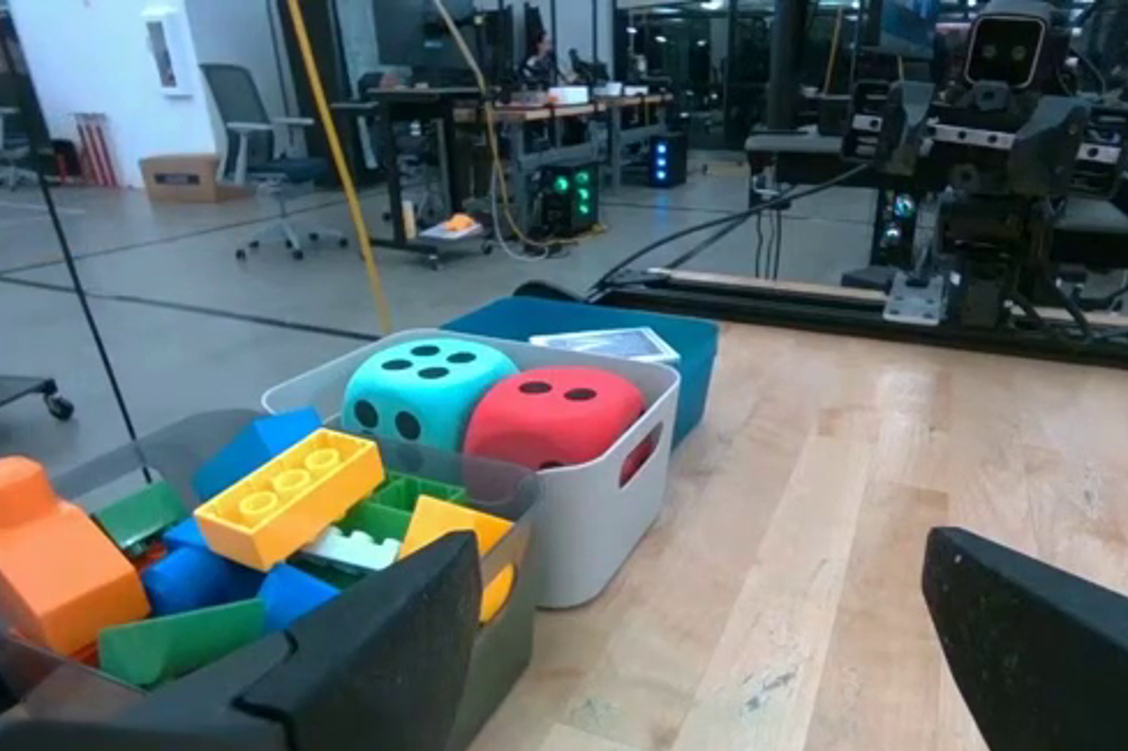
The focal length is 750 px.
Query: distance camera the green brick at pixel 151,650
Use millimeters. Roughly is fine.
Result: 233
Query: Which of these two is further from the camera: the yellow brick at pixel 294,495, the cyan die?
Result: cyan die
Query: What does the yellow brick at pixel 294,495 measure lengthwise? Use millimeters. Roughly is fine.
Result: 71
